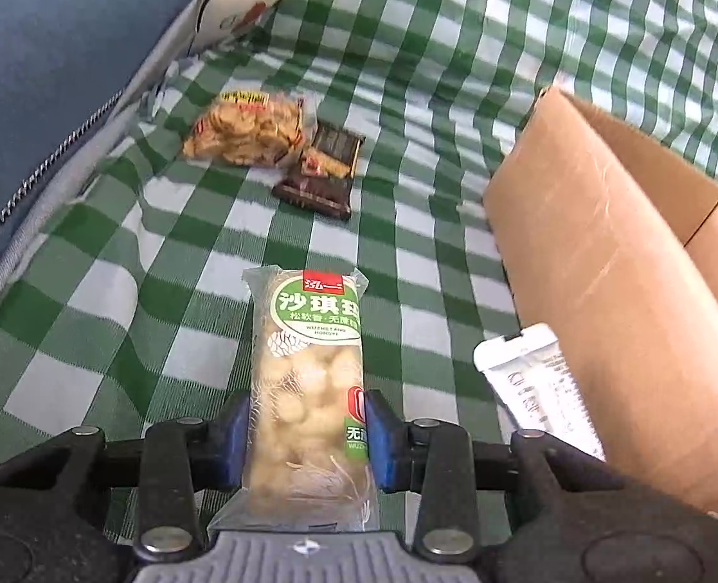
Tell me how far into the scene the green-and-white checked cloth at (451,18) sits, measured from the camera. Roughly 49.6 centimetres.
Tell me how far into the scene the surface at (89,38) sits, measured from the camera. Roughly 21.8 centimetres.
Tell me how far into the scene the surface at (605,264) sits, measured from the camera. Roughly 25.5 centimetres.
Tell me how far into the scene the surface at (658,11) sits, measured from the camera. Roughly 51.0 centimetres.
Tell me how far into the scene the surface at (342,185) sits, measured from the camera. Roughly 34.3 centimetres.
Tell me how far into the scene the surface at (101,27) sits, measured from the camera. Roughly 23.0 centimetres.
